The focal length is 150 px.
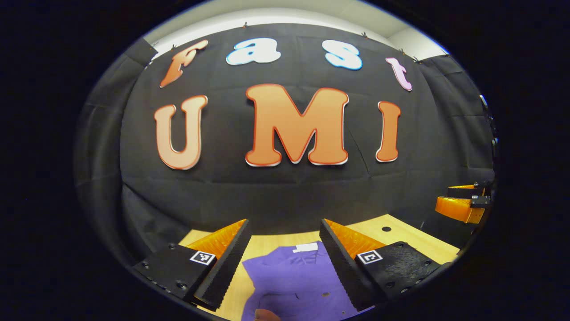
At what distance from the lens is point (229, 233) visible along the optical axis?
10.5cm

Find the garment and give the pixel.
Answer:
(294, 278)

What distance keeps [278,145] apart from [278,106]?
0.162 m

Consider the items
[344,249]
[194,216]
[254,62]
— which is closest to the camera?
[344,249]

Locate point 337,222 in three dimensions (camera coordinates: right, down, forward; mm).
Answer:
(268, 337, 628)

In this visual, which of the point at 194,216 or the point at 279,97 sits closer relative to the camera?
the point at 279,97

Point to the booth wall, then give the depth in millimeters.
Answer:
(289, 196), 557 millimeters

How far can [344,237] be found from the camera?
95 millimetres

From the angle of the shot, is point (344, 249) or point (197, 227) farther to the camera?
point (197, 227)

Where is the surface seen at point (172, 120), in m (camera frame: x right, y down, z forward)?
(-0.518, -0.223, 0.476)

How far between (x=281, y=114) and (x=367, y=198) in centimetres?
58.5

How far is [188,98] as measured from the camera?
18.44 inches

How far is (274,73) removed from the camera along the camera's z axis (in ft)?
1.509

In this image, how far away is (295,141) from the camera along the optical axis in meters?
0.494

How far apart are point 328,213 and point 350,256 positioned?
592 millimetres

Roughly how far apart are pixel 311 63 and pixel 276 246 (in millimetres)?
916

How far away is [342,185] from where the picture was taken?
0.561 meters

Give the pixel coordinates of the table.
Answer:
[401,239]

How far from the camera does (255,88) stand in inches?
18.18

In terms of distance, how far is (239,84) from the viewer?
46.6cm
